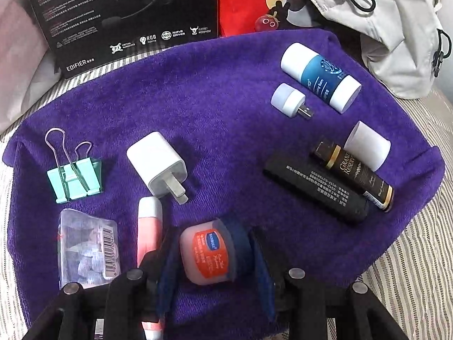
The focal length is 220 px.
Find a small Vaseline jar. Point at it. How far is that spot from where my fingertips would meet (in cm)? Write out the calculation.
Where the fingertips would meet: pixel (214, 234), depth ≈ 13.1 cm
Small Vaseline jar: pixel (217, 253), depth ≈ 10.2 cm
Ahead = object depth - fingertip depth = 10.2 - 13.1 = -2.9 cm
Right of the fingertips ≈ 0.1 cm
Down from the fingertips ≈ 0.3 cm
Straight-line distance = sqrt(ahead^2 + right^2 + down^2) = sqrt((-2.9)^2 + 0.1^2 + 0.3^2) = 2.9 cm
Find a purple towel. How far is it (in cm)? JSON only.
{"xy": [205, 94], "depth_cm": 18.0}
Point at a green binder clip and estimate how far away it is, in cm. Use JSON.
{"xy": [76, 180], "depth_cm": 13.0}
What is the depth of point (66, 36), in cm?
16.5
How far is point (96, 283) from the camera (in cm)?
9.3
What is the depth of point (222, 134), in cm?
16.0
